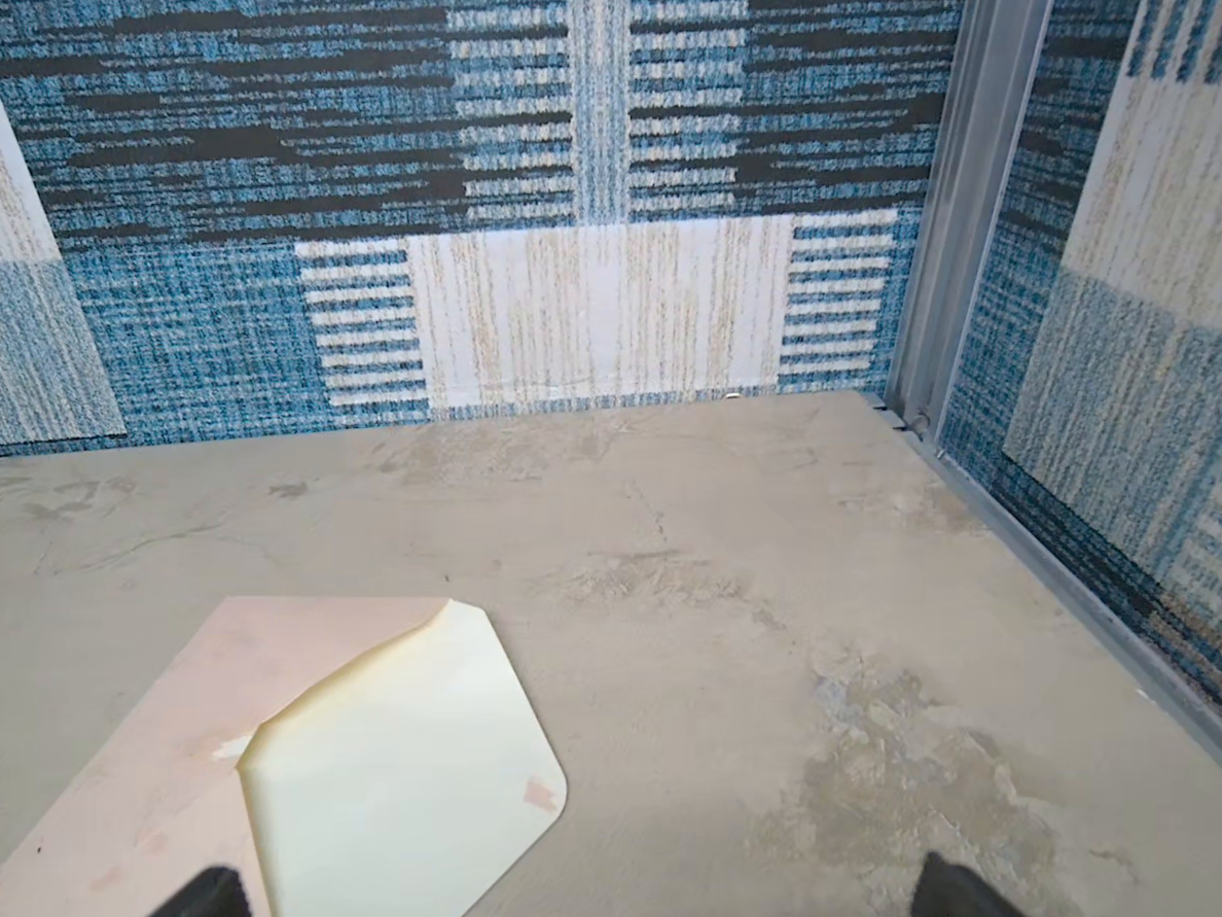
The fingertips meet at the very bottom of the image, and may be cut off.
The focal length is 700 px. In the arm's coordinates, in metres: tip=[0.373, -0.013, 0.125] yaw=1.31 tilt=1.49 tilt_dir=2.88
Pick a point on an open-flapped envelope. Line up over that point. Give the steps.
Open-flapped envelope: at (332, 755)
Going straight down, the gripper lands: below the image
Error right in the image ≈ -0.093 m
Error up in the image ≈ 0.118 m
Image right, in the arm's axes = (cos(yaw), sin(yaw)) = (cos(1.31), sin(1.31)) = (0.258, 0.966)
Image up, in the arm's axes = (-sin(yaw), cos(yaw)) = (-0.966, 0.258)
Move = error right × image right + error up × image up = -0.093 × (0.258, 0.966) + 0.118 × (-0.966, 0.258) = (-0.138, -0.059) m
New position = tip + move = (0.373, -0.013) + (-0.138, -0.059) = (0.235, -0.072) m
Length of the move = √((-0.138)² + (-0.059)²) = 0.150 m
Lined up to begin with (within 0.02 m)? 0.150 ≥ 0.02, so no
